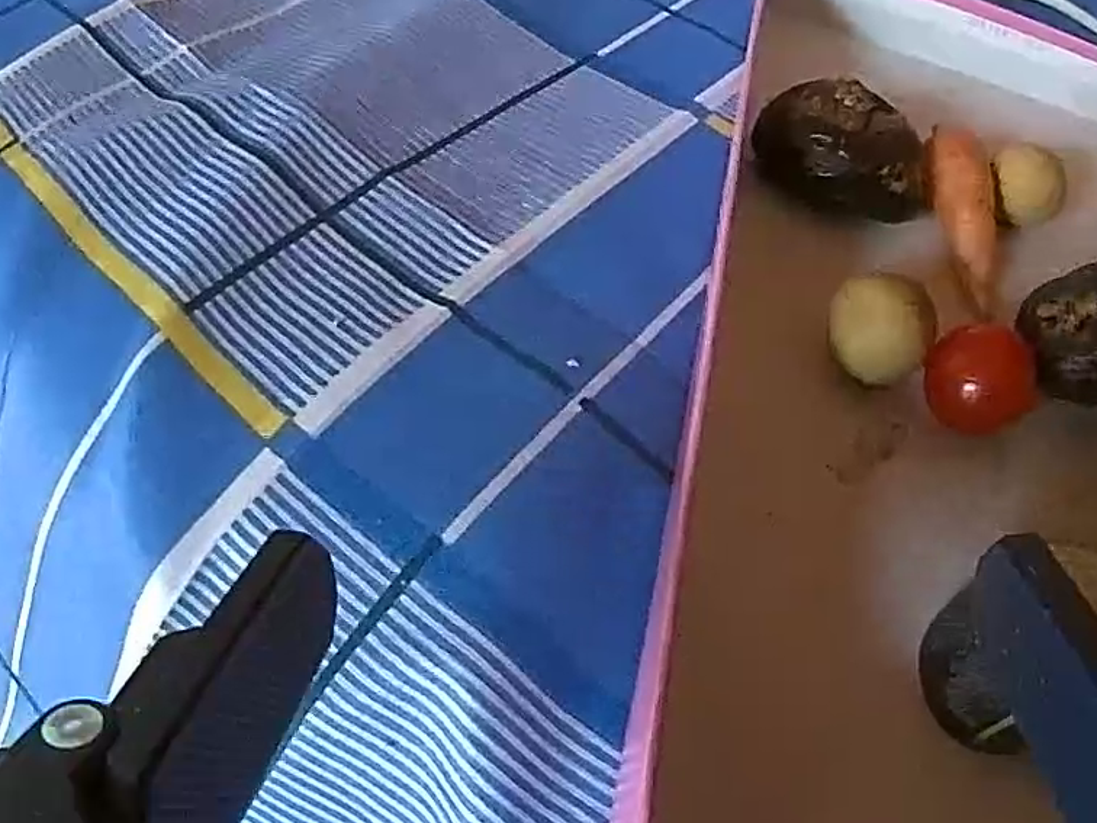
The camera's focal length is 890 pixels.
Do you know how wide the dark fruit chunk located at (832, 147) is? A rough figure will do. 5cm
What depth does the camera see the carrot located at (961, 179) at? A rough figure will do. 24cm
